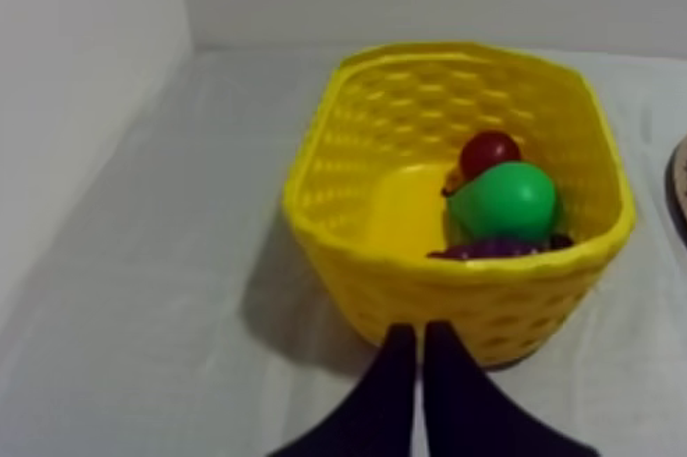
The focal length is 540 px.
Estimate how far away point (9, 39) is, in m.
0.327
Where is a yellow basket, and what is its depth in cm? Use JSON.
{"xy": [496, 303], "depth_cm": 24.5}
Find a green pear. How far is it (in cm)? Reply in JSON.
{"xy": [499, 201], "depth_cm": 33.9}
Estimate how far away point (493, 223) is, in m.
0.340
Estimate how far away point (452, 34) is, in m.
0.635
